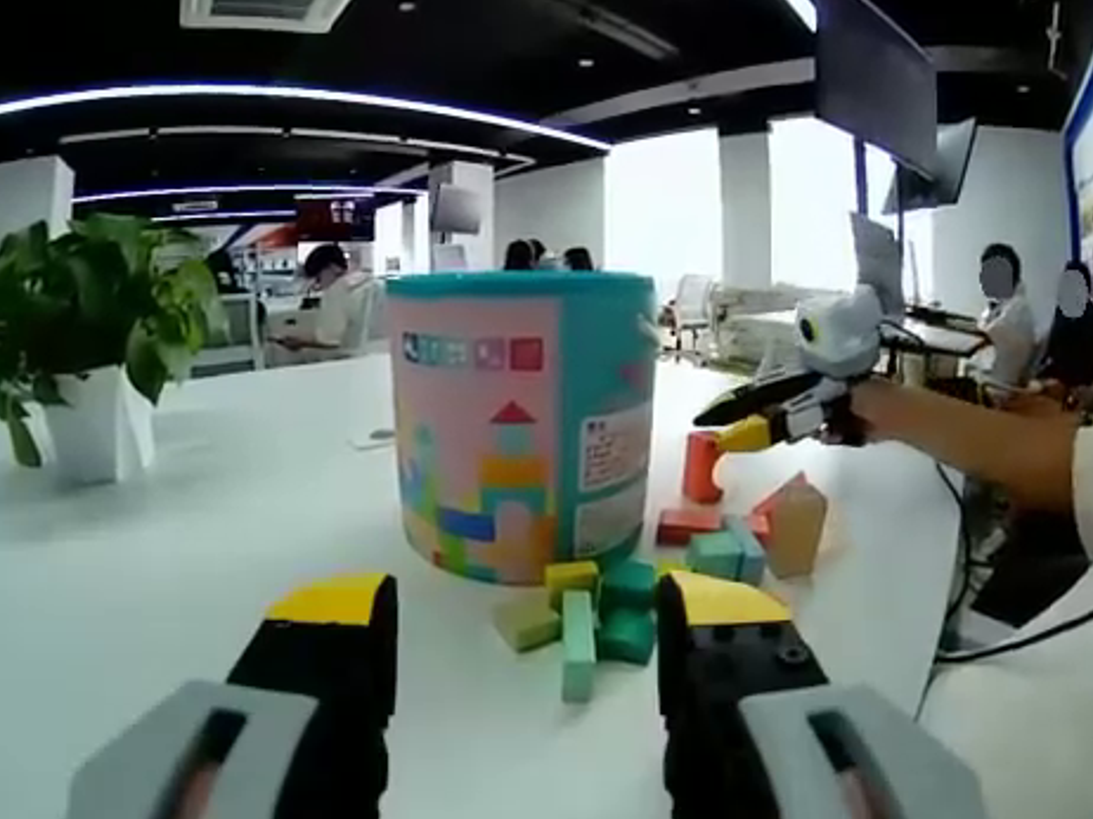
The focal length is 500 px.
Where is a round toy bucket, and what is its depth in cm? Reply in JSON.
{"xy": [521, 368], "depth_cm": 28.5}
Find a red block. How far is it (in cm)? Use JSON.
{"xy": [680, 521], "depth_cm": 36.5}
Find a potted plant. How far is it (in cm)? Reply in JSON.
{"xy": [117, 332], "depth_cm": 38.1}
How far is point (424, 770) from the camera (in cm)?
16.2
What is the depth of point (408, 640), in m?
0.26
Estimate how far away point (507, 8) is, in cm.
292.4
